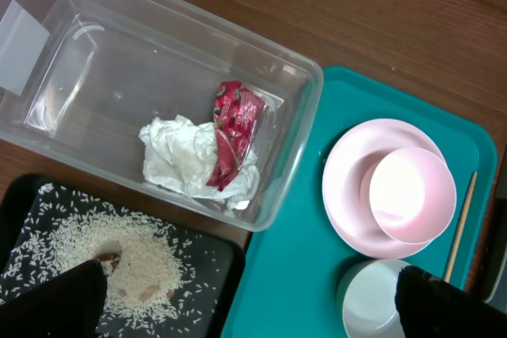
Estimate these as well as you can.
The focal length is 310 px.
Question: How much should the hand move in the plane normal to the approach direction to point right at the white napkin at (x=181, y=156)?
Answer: left: 79 mm, down: 64 mm

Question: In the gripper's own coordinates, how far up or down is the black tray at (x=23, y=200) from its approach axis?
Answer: down: 115 mm

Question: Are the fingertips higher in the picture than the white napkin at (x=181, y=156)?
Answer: no

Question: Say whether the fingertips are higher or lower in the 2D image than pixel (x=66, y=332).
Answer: higher

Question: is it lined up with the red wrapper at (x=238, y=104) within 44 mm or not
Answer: yes

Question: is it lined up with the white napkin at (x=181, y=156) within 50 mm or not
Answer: no

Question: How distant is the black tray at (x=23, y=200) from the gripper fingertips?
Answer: ~372 mm

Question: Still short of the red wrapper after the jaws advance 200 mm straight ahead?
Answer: yes

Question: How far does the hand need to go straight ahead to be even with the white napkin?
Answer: ~241 mm

